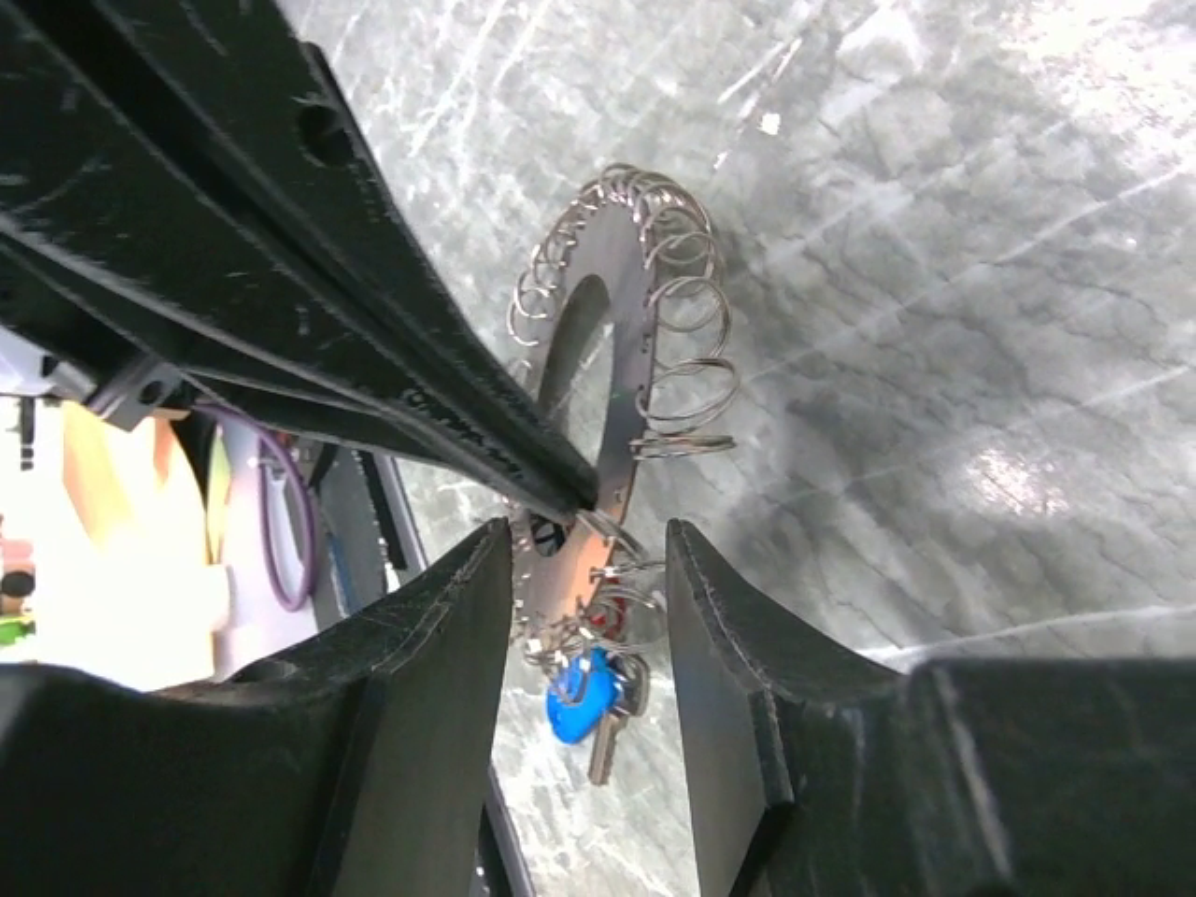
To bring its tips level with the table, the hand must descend 6.7 cm.
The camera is 15.8 cm above the table.
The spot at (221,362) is 12.8 cm above the table.
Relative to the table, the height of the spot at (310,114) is 12.5 cm.
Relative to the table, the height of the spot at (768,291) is 0.0 cm.
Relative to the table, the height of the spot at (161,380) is 13.5 cm.
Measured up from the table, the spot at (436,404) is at 10.1 cm.
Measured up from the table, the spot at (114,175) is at 14.9 cm.
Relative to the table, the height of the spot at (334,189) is 12.1 cm.
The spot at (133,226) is 14.7 cm above the table.
